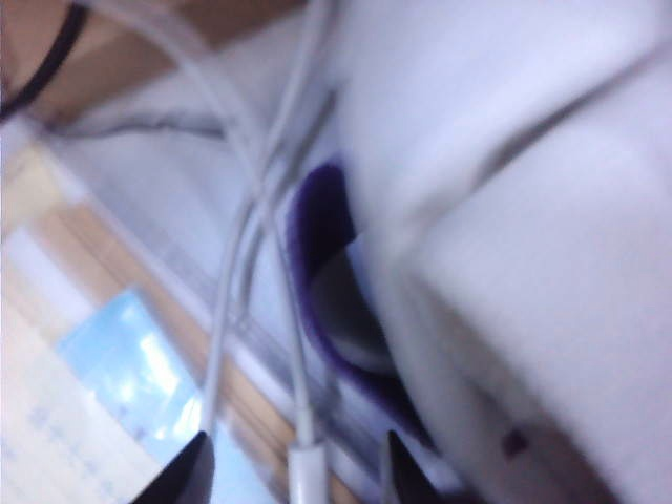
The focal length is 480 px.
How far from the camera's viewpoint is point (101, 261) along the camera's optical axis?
0.446 feet

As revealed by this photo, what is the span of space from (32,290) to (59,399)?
32mm

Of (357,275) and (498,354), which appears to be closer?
(498,354)

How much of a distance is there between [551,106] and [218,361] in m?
0.106

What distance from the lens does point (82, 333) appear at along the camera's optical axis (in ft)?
0.443

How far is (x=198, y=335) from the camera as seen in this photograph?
0.134m

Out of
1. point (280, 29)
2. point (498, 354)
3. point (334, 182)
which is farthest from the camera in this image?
point (280, 29)

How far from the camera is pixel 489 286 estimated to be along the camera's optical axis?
5.9 centimetres

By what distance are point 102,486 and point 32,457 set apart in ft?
0.074

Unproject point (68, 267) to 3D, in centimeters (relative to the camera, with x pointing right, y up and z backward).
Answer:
(-7.8, -0.5, -13.6)

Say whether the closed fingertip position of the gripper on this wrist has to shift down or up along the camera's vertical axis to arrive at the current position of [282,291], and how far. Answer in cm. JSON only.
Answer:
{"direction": "up", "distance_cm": 2.6}

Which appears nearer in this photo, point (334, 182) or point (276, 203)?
point (334, 182)

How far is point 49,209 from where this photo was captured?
138mm

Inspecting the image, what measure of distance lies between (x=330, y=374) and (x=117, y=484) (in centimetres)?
6.6

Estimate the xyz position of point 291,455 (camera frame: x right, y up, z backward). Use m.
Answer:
(-0.013, -0.054, -0.126)

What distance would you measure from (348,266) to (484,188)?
0.230ft

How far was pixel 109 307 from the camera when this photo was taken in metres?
0.135

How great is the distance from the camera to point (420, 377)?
78 millimetres

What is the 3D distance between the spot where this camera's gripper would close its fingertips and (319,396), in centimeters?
3.5

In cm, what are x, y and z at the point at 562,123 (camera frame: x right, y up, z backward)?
(2.8, 1.6, -6.1)

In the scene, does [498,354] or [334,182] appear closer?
[498,354]

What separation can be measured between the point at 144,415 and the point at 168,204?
0.060m

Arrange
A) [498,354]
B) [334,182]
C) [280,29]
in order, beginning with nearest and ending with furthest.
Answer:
[498,354]
[334,182]
[280,29]

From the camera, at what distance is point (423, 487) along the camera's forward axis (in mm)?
80

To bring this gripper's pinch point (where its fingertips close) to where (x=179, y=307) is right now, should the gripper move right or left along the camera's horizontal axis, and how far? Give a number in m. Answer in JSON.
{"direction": "left", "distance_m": 0.037}

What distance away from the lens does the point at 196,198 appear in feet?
0.459

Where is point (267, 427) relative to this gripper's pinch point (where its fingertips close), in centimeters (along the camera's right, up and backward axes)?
(-1.1, -1.1, -3.5)
